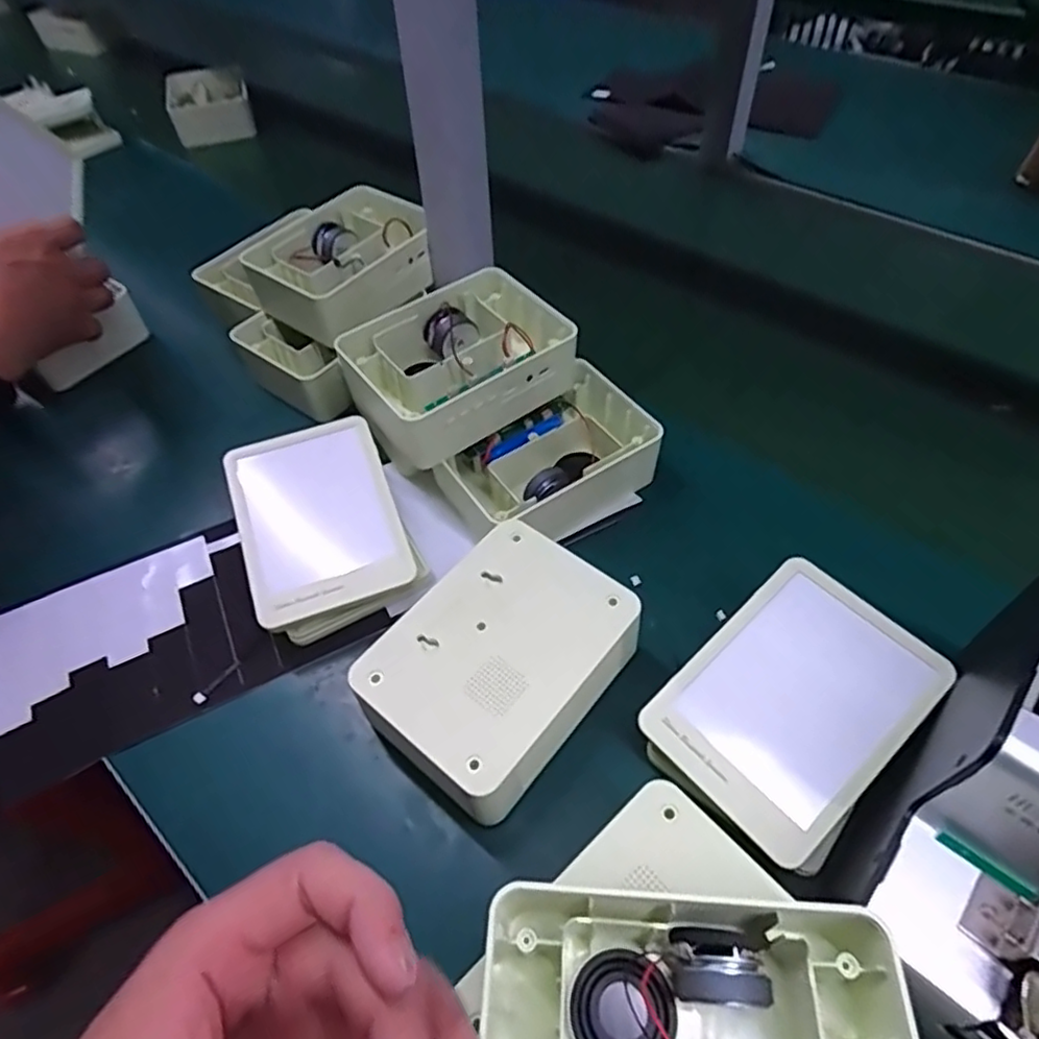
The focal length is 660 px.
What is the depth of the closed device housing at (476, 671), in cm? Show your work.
Edge pixels: (591, 564), (411, 762)
Real span ≈ 15.3 cm
Span in the image = √((591 − 411)² + (762 − 564)²) = 268 px
Depth = focal length × real span / span in the image = 660 × 15.3 / 268 = 37.7 cm
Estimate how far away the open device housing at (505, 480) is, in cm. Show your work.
Edge pixels: (469, 533), (639, 405)
Real span ≈ 15.3 cm
Span in the image = √((639 − 469)² + (533 − 405)²) = 213 px
Depth = focal length × real span / span in the image = 660 × 15.3 / 213 = 47.4 cm
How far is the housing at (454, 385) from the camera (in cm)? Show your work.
Edge pixels: (374, 435), (572, 322)
Real span ≈ 16.5 cm
Span in the image = √((572 − 374)² + (435 − 322)²) = 228 px
Depth = focal length × real span / span in the image = 660 × 16.5 / 228 = 47.8 cm
